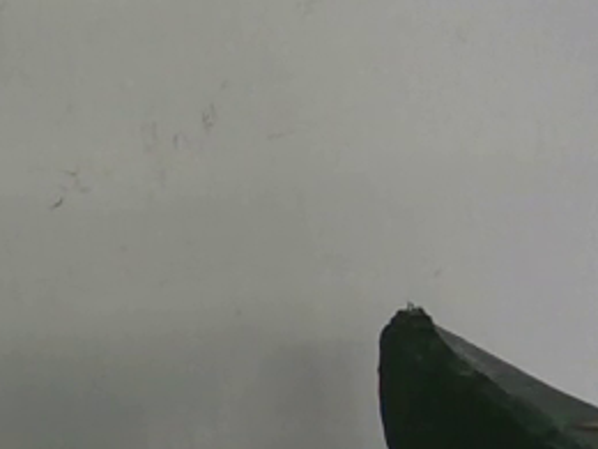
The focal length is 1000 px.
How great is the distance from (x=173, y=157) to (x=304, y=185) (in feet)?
0.087

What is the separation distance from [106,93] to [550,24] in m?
0.097

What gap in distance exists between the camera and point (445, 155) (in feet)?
0.687

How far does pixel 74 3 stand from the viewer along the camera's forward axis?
20.4 cm

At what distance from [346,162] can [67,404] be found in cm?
7.3

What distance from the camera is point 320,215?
0.199 meters

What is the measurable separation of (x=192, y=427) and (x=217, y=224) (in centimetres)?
3.9

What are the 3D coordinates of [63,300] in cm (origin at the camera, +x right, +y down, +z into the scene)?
(-4.4, 1.4, 18.1)

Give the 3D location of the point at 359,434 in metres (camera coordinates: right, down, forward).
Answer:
(0.010, 0.038, 0.185)

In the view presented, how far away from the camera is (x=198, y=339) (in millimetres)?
185

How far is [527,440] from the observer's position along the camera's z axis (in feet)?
0.344

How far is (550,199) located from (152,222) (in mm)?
80

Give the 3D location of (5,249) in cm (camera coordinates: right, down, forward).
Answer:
(-5.6, 0.5, 18.2)

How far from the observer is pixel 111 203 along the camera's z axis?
19.0cm

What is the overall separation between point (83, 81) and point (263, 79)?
37mm

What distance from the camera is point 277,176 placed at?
0.200 m

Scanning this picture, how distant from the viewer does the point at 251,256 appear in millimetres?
193

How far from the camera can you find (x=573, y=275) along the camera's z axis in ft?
0.676
